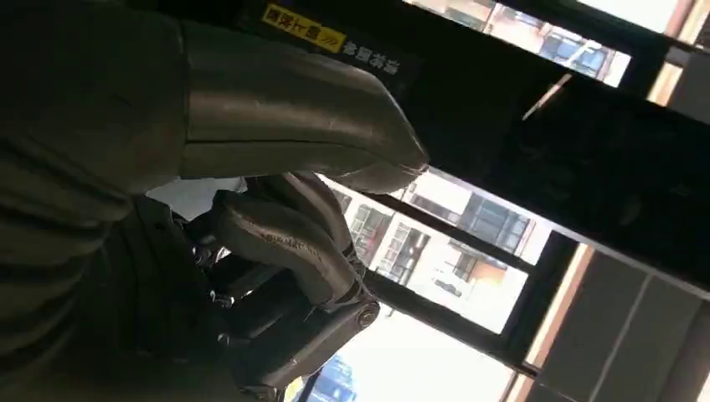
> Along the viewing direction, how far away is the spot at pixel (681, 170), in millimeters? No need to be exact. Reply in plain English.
From where the picture was taken, the spot at pixel (681, 170) is about 326mm away.
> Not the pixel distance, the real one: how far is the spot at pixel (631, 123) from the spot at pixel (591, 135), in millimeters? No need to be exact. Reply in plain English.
Going straight from the spot at pixel (631, 123) to the spot at pixel (591, 135) covers 36mm.
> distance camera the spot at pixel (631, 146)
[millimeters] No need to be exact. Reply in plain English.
The spot at pixel (631, 146) has a depth from the camera of 335mm.
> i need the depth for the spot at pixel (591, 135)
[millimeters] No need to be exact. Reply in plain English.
The z-distance from the camera to the spot at pixel (591, 135) is 341mm.
